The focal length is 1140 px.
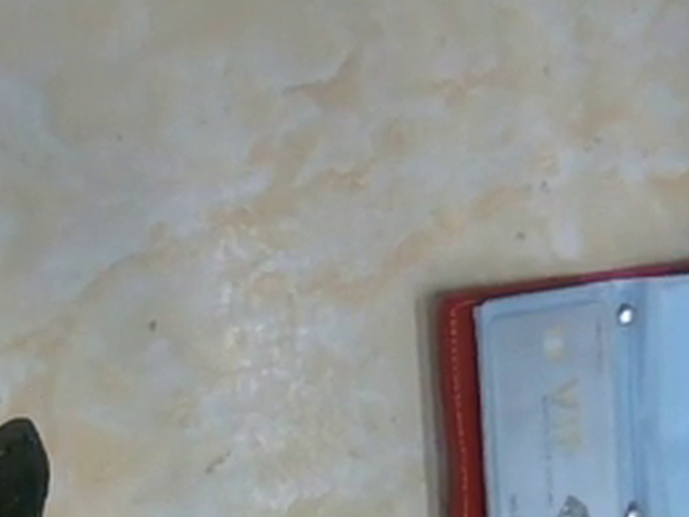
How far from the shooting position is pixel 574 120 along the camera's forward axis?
390 millimetres

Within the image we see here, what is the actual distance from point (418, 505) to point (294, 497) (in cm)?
4.5

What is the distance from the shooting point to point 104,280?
0.32 metres

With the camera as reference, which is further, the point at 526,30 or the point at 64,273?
the point at 526,30

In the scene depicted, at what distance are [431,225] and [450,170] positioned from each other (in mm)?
19

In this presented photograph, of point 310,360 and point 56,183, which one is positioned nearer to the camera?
point 56,183

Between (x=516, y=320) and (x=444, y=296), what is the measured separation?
0.080 feet

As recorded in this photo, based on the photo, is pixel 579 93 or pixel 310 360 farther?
pixel 579 93

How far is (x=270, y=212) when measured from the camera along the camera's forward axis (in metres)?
0.34

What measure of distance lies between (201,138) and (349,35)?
58mm

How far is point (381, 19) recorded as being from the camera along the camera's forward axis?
35.4 cm

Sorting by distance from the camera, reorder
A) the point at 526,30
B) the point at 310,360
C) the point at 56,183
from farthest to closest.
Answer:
the point at 526,30 → the point at 310,360 → the point at 56,183

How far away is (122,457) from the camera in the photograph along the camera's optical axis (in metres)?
0.32

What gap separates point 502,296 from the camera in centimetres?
37.0

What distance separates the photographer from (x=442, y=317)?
1.189 feet

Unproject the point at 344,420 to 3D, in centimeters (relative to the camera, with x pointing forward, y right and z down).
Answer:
(35.1, 0.0, 5.0)

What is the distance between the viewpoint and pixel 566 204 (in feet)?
1.28

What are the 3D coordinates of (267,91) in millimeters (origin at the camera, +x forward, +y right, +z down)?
(336, -22, -49)

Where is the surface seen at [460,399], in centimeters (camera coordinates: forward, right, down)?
(36.0, 3.7, 4.5)

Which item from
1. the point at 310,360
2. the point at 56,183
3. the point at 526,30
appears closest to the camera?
the point at 56,183

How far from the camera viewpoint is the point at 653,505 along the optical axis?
0.40 metres

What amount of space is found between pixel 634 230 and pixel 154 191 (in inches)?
6.99

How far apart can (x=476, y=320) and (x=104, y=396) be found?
0.12 m
